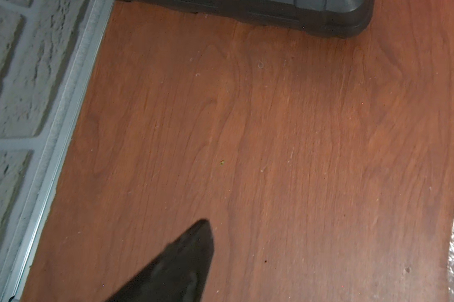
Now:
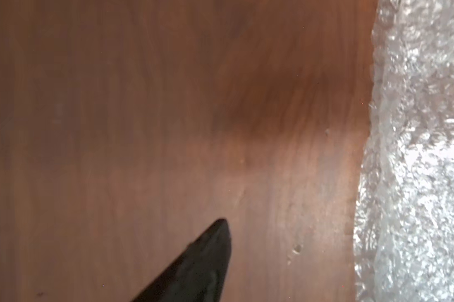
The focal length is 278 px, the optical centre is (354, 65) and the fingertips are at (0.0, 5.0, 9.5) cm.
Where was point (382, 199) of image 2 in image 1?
out of view
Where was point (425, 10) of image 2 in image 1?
out of view
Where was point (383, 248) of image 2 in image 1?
out of view
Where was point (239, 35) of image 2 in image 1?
[381, 122]
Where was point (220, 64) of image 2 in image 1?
[371, 139]
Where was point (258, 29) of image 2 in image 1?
[392, 120]
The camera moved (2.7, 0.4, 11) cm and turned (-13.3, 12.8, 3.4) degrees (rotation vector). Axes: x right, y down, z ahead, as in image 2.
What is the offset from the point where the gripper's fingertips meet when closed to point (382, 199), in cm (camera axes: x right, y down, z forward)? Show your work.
In image 1: out of view, so can't triangulate
Depth ≈ 15.7 cm
Right of the camera ≈ 1.6 cm
Down from the camera ≈ 7.1 cm
Offset = (right, down, depth) - fingertips = (1.6, 7.1, 15.7) - (0.0, 5.0, 9.5) = (1.6, 2.1, 6.2) cm
Would the fingertips close on that exact spot? no
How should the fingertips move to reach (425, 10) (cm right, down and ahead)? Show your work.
In image 1: out of view, so can't triangulate
Depth ≈ 15.2 cm
Right of the camera ≈ 3.9 cm
Down from the camera ≈ -2.8 cm
Offset = (right, down, depth) - fingertips = (3.9, -2.8, 15.2) - (0.0, 5.0, 9.5) = (3.9, -7.8, 5.7) cm
Would the fingertips close on that exact spot? no
